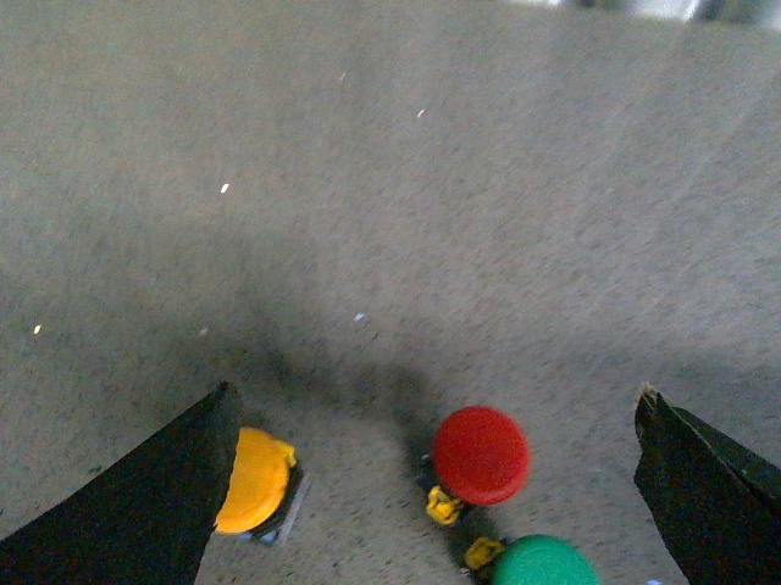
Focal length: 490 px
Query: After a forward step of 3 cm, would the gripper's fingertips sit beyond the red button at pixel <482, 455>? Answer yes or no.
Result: No.
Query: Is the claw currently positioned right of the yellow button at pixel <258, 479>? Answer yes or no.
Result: Yes.
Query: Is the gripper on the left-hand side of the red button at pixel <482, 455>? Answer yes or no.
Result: Yes.
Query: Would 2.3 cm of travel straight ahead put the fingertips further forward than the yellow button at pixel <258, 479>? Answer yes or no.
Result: No.
